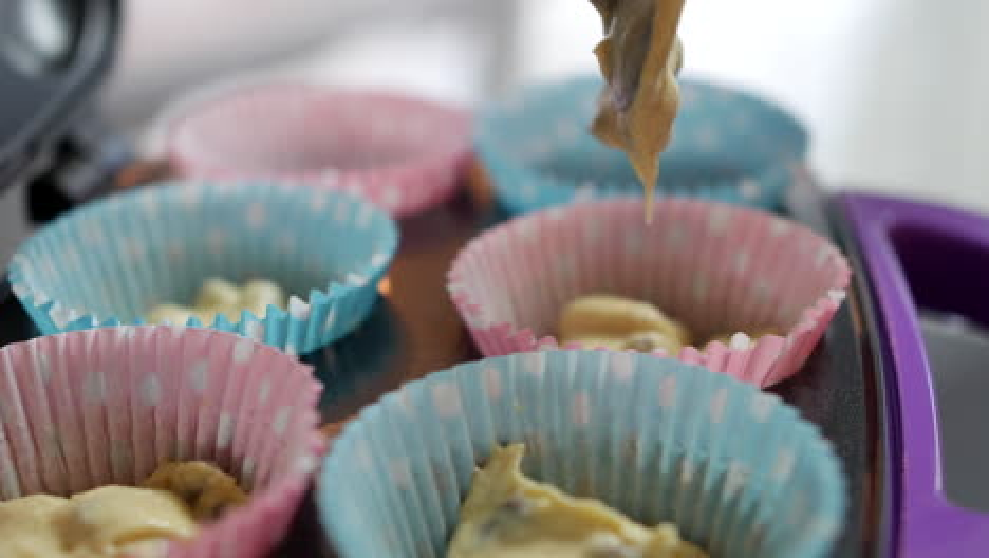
The blue polka dot cupcake liner @ (x=590, y=170) and the paper cupcake liner @ (x=656, y=271) differ in depth, and the closer of them is the paper cupcake liner.
The true length of the blue polka dot cupcake liner @ (x=590, y=170), not its pixel size, is 6.9 cm.
End to end, the paper cupcake liner @ (x=656, y=271) spans about 6.9 cm.
